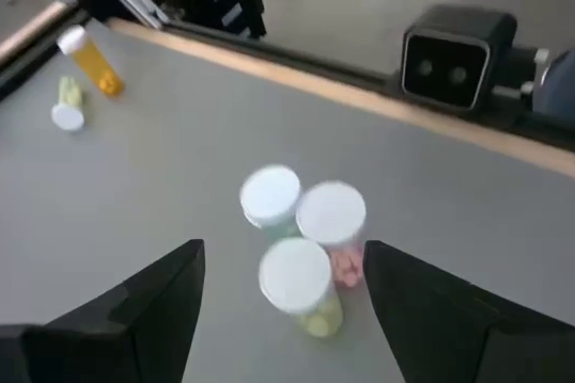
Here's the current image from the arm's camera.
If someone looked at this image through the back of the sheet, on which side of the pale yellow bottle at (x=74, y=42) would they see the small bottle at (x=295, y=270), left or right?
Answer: left
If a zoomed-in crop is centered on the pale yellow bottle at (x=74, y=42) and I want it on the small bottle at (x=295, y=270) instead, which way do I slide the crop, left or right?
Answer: right
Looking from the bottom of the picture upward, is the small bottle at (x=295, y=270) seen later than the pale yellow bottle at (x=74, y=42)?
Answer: no
